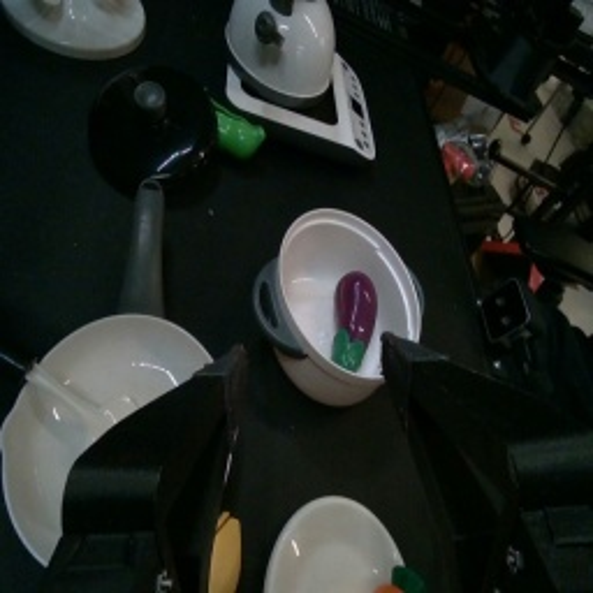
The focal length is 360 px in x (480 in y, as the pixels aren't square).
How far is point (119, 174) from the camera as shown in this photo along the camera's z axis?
37.4 cm

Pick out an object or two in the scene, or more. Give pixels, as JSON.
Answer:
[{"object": "white bowl", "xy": [350, 297]}, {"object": "black pan", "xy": [151, 128]}]
